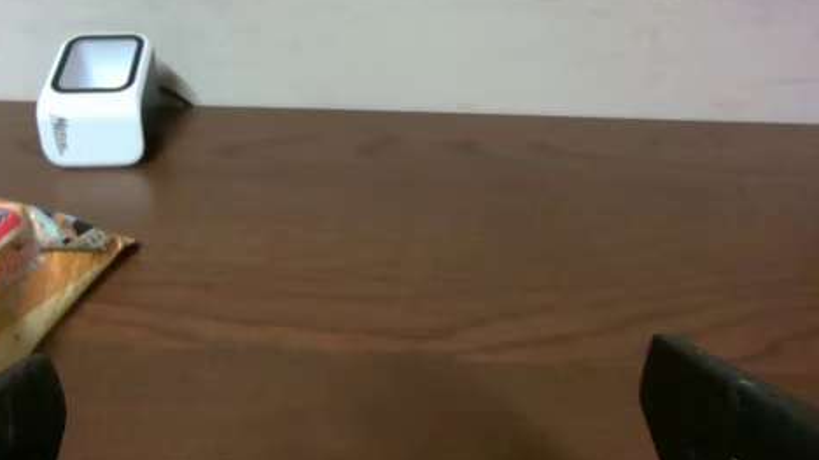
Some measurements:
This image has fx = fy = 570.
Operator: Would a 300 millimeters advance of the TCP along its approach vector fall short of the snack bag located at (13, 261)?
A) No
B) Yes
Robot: A
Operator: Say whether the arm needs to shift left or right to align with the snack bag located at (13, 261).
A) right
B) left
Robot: B
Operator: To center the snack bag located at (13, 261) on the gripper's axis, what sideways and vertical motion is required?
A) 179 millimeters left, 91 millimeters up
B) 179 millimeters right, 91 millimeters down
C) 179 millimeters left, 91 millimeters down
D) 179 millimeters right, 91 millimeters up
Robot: C
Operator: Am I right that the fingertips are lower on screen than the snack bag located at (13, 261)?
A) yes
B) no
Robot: A
